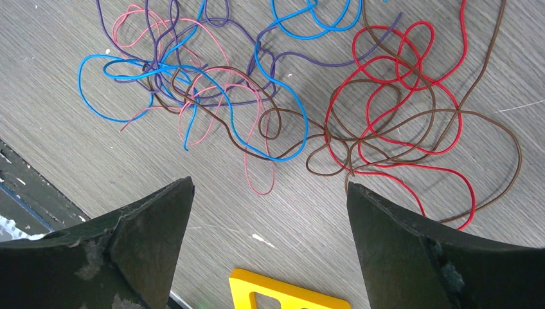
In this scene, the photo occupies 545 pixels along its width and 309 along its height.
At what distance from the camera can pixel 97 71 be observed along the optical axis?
0.267 meters

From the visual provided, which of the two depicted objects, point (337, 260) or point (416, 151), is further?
point (337, 260)

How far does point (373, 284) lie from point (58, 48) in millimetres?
335

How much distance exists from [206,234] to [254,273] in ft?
0.221

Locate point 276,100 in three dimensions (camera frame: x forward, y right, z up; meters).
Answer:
(0.234, 0.002, 0.046)

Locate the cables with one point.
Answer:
[301,132]

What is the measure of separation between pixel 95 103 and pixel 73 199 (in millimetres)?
134

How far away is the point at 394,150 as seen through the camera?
0.735 feet

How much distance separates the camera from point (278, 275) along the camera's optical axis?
0.971 ft

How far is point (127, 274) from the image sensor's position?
8.5 cm

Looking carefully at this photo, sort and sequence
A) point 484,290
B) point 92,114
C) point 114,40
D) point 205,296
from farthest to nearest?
1. point 205,296
2. point 92,114
3. point 114,40
4. point 484,290

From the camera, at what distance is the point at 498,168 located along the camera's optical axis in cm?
21.0

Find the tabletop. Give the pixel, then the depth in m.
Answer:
[64,154], 0.313 m

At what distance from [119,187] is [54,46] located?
0.505ft

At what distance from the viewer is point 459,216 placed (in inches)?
8.97

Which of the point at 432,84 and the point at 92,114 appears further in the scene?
the point at 92,114

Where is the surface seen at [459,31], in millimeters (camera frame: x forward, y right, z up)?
(187, 127, 84)

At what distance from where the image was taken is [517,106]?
0.193m

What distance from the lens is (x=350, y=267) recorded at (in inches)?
10.67
